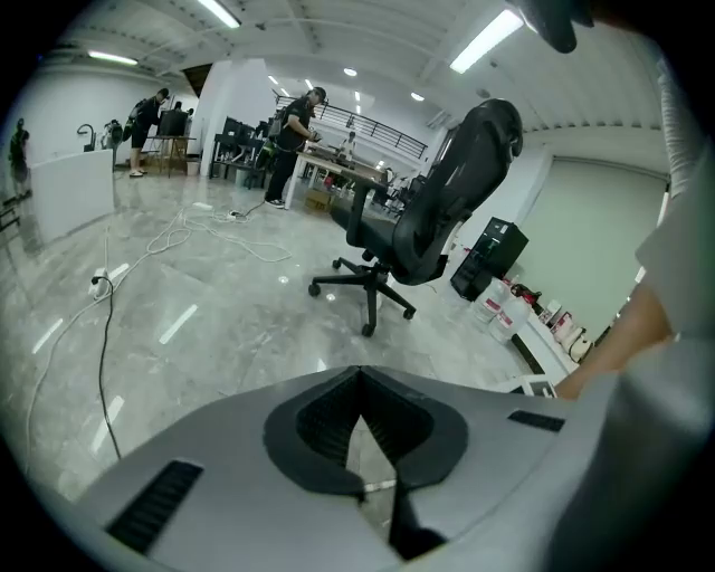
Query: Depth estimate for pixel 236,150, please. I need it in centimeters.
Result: ~230.9 centimeters
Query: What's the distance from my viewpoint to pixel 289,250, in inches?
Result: ~49.0 inches
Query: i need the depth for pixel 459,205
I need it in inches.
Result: ~24.6 inches
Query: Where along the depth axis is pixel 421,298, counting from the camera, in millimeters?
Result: ~1497 millimeters
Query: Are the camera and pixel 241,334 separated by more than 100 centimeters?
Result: no
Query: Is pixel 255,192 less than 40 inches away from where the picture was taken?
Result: no
